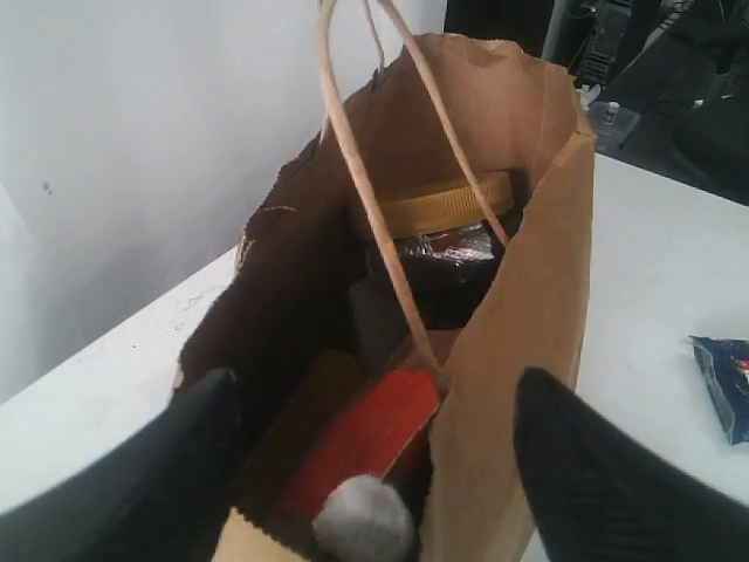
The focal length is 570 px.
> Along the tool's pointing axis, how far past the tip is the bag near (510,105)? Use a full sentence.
Moving straight along its axis, the tool tip reaches the level of the bag after 23.0 cm.
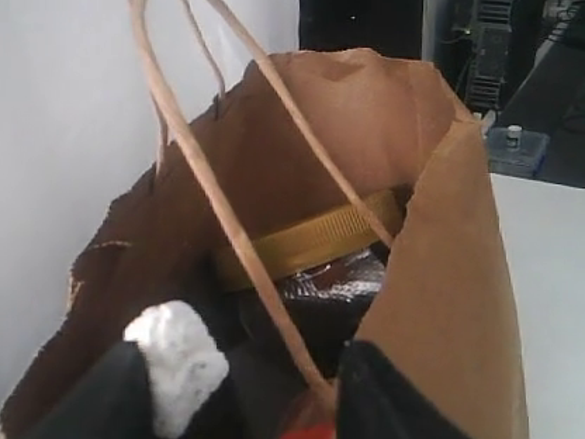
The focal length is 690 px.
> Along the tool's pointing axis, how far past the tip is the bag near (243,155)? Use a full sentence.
Moving straight along its axis, the tool tip reaches the level of the bag near (243,155) after 22.3 cm.
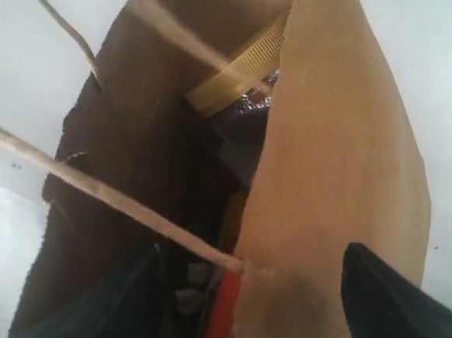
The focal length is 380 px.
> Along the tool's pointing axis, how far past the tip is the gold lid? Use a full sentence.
Moving straight along its axis, the tool tip reaches the level of the gold lid after 13.6 cm.
